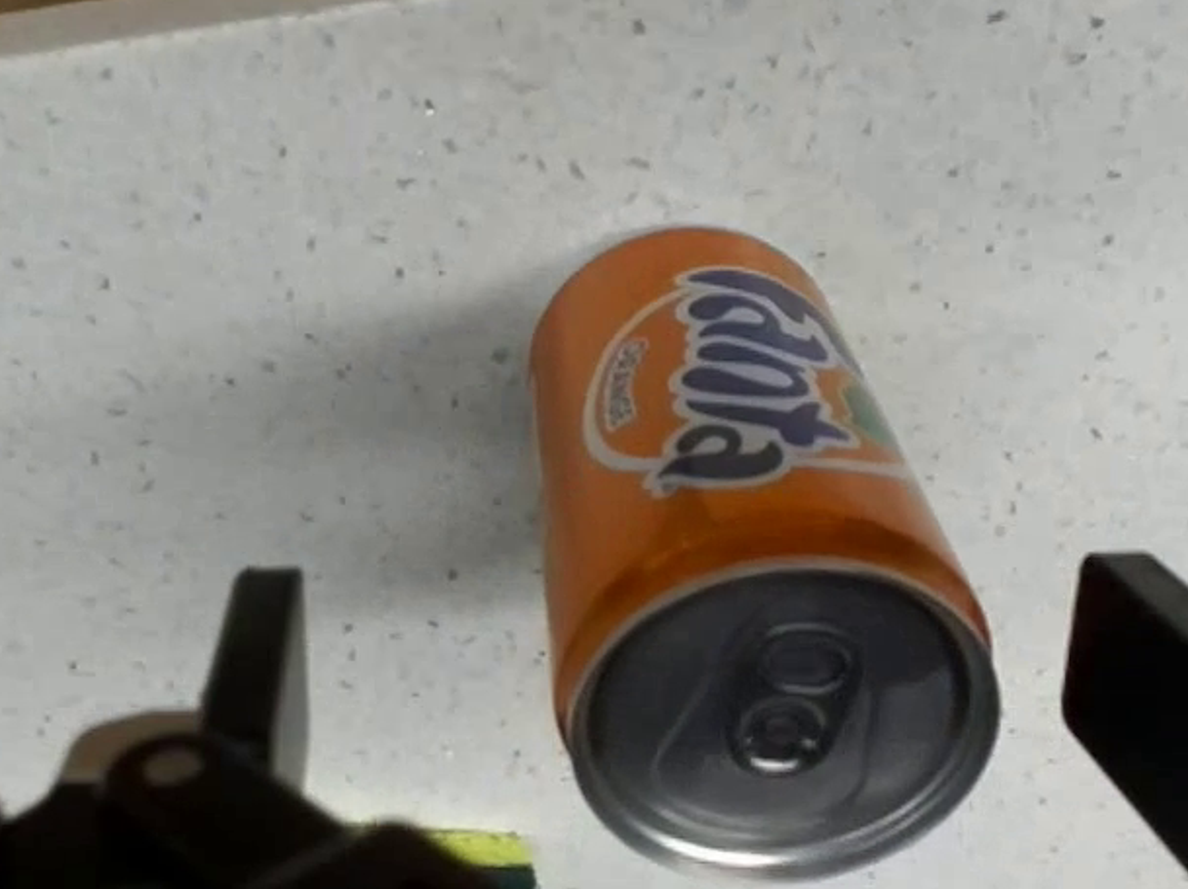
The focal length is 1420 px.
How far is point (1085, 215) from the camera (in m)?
0.252
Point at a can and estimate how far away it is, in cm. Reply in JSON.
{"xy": [775, 675], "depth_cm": 17.7}
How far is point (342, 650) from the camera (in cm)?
30.7
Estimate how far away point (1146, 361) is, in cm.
26.7
